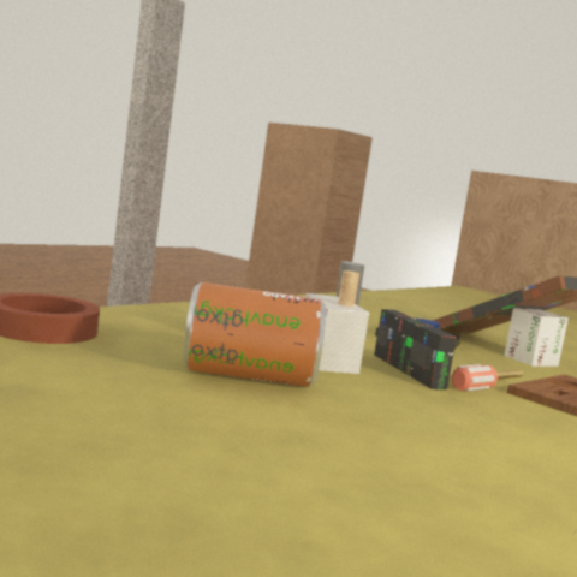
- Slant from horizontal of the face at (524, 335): 90°
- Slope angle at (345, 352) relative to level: 90°
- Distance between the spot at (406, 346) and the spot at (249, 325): 0.20 metres
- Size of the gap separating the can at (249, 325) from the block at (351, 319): 0.02 metres
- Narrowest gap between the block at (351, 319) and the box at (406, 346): 0.04 metres
